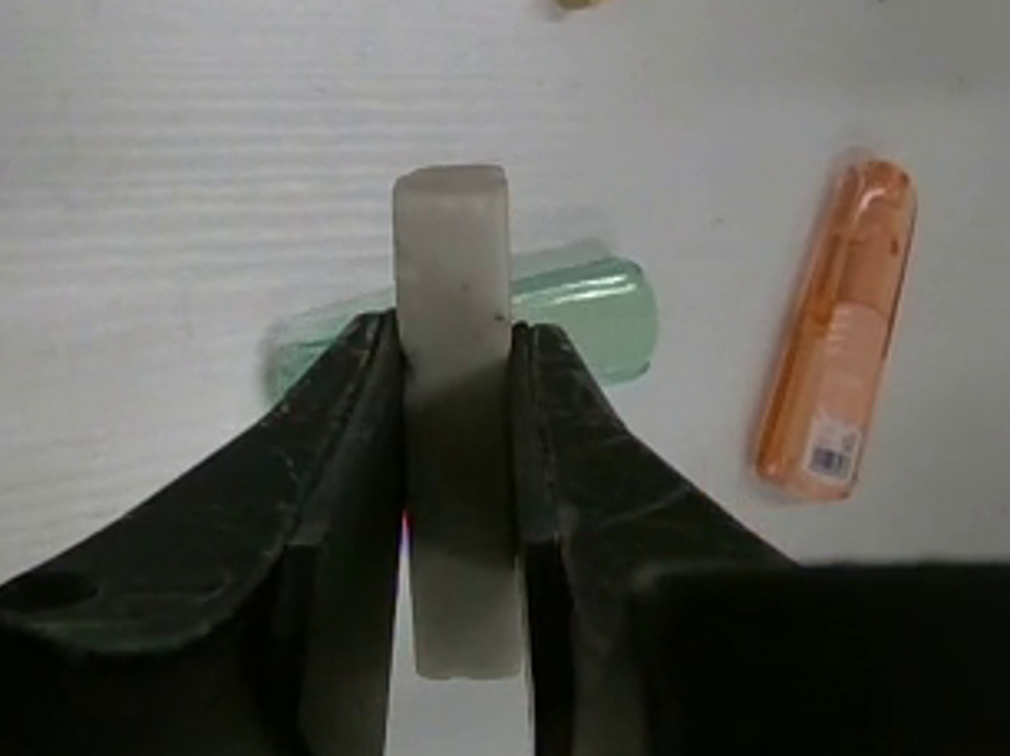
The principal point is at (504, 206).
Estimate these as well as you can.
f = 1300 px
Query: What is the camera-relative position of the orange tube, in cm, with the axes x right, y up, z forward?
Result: (7.6, -4.7, 31.1)
